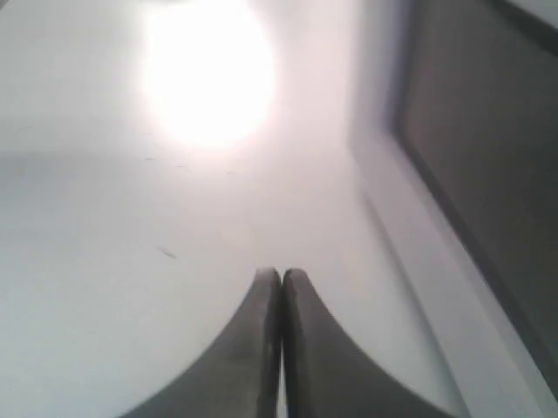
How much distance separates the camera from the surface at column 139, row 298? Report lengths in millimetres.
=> Somewhere near 251 mm.
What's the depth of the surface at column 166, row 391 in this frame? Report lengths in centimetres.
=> Roughly 6.4 cm.
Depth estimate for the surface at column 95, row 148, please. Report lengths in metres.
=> Roughly 0.331 m from the viewpoint.
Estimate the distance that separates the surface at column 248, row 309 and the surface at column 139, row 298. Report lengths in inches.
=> Somewhere around 7.0 in.
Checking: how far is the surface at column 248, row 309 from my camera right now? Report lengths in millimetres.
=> Roughly 93 mm from the viewpoint.
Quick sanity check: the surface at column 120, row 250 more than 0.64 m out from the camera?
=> No.
